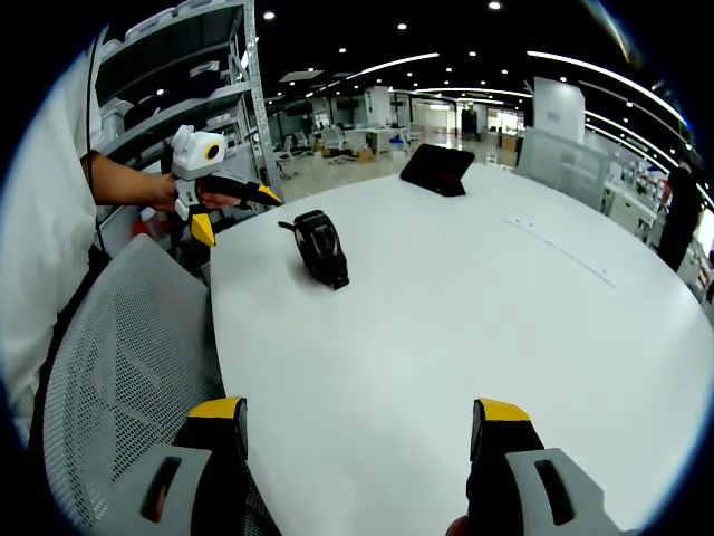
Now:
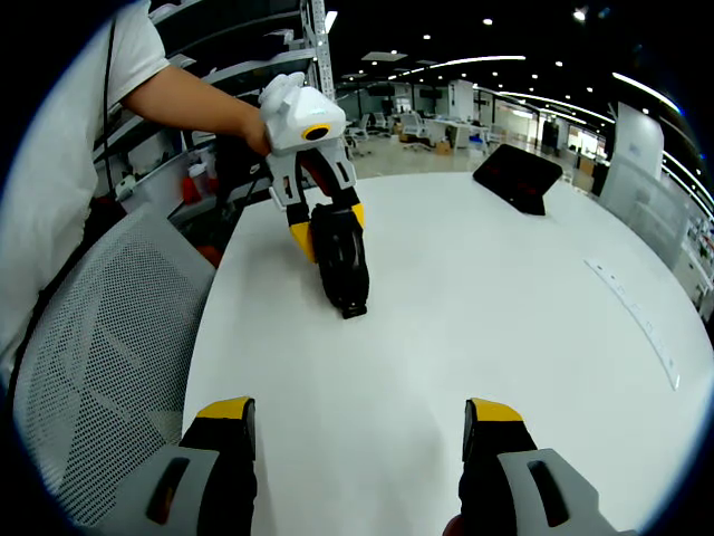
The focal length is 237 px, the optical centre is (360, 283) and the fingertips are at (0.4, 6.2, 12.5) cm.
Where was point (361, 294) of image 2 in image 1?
[343, 270]
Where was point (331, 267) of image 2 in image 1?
[320, 255]
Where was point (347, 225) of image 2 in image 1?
[322, 223]
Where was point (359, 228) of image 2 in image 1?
[332, 224]
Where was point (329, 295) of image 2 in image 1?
[319, 278]
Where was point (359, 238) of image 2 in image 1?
[334, 231]
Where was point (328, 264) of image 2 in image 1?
[317, 253]
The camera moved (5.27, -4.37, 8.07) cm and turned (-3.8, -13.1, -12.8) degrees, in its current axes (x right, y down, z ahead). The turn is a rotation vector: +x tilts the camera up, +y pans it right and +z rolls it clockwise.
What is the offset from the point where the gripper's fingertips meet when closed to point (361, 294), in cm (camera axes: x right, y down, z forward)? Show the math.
Match in image 1: (343, 270)
Lens distortion: small
Corrected for the turn = (343, 270) rotated by (3.8, 13.1, 12.8) degrees = (402, 257)
Parallax in x = 402 - 361 = 41 px
Pixels from centre = 402 - 360 = 42 px
Depth = (focal length * move right - pixels from centre * move ahead) / parallax = (237 * 5.27 - 42 * 8.07) / 41 = (1248.99 - 338.94) / 41 = 910.05 / 41 = 22.2 cm
Right of the camera = (x - centre x) * depth / focal length = (361 - 360) * 22.2 / 237 = 0.1 cm
Down from the camera = (y - centre y) * depth / focal length = (294 - 283) * 22.2 / 237 = 1.0 cm
Offset = (right, down, depth) - fingertips = (0.1, 1.0, 22.2) - (0.4, 6.2, 12.5) = (-0.3, -5.2, 9.7) cm
Would closing now pinch that exact spot? no
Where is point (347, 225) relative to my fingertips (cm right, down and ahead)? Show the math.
Match in image 1: (322, 223)
Lens distortion: small
Corrected for the turn = (322, 223) rotated by (3.8, 13.1, 12.8) degrees = (392, 205)
Parallax in x = 392 - 347 = 45 px
Pixels from centre = 392 - 360 = 32 px
Depth = (focal length * move right - pixels from centre * move ahead) / parallax = (237 * 5.27 - 32 * 8.07) / 45 = (1248.99 - 258.24) / 45 = 990.75 / 45 = 22.0 cm
Right of the camera = (x - centre x) * depth / focal length = (347 - 360) * 22.0 / 237 = -1.2 cm
Down from the camera = (y - centre y) * depth / focal length = (225 - 283) * 22.0 / 237 = -5.4 cm
Offset = (right, down, depth) - fingertips = (-1.2, -5.4, 22.0) - (0.4, 6.2, 12.5) = (-1.6, -11.6, 9.5) cm
Would closing now pinch that exact spot? no
